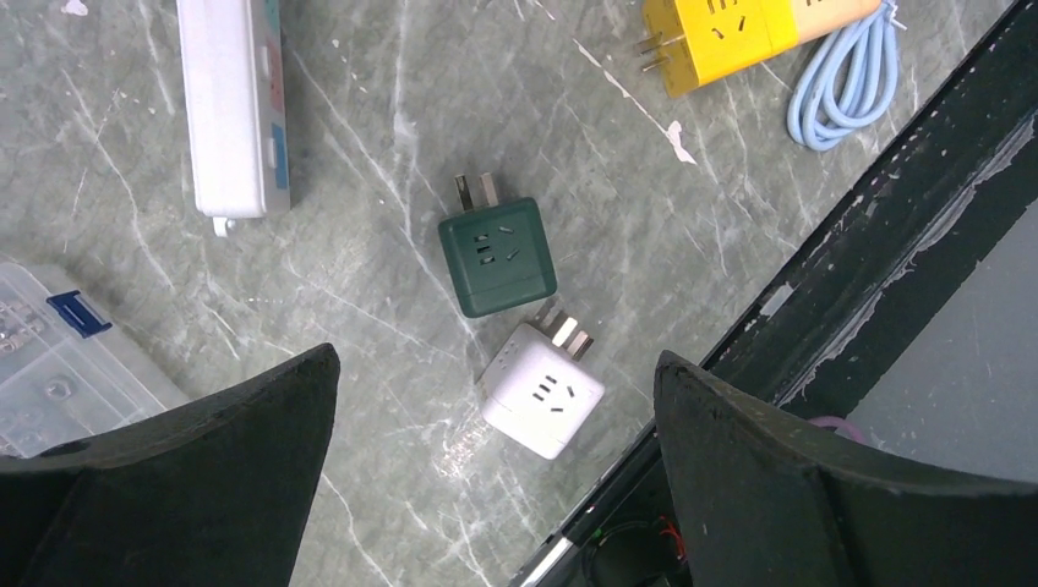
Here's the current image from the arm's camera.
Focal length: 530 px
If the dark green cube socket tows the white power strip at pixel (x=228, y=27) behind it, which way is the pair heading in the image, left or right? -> Right.
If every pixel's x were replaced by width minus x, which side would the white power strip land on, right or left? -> Right.
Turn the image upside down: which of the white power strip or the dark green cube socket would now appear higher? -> The dark green cube socket.
